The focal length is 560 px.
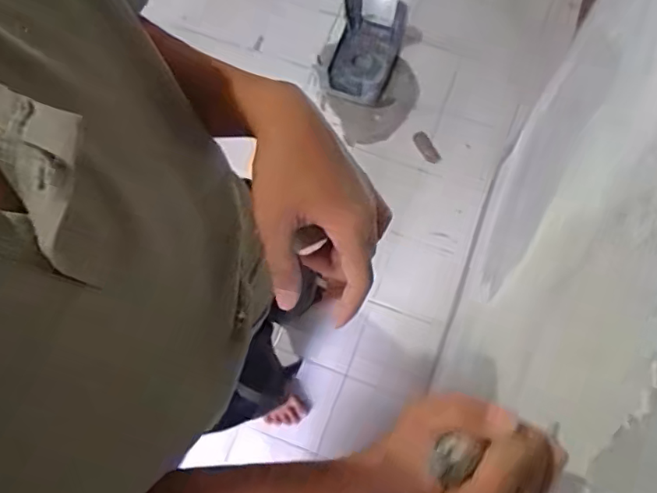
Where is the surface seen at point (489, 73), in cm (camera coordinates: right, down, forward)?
(45.8, -49.0, 158.4)

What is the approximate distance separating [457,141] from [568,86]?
33.8cm

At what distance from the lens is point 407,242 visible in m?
1.564

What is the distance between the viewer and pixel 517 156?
1460 millimetres

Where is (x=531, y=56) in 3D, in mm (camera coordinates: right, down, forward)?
(552, -517, 1520)

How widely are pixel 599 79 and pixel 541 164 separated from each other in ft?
0.769

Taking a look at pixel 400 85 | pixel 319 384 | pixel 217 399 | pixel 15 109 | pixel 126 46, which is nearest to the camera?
pixel 15 109

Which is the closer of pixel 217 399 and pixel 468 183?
pixel 217 399

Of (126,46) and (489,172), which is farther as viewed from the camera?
(489,172)

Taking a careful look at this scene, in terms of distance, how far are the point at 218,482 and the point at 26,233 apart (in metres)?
0.229

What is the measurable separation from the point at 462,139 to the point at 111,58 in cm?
138.5

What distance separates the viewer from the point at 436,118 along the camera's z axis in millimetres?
1624

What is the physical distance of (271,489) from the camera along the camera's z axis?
1.209 ft

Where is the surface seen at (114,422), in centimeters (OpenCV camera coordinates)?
(-13.1, 10.8, 34.3)

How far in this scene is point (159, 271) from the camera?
36.0 centimetres

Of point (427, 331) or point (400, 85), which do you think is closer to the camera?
point (427, 331)

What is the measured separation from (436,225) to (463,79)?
1.437ft

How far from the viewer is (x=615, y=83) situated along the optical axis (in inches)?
48.31

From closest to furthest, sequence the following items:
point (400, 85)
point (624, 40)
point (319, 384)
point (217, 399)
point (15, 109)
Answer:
point (15, 109), point (217, 399), point (624, 40), point (319, 384), point (400, 85)

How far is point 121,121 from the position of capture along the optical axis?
0.304m

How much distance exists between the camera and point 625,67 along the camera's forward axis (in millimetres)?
1206

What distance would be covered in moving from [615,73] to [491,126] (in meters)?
0.366

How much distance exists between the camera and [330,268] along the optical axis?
15.64 inches
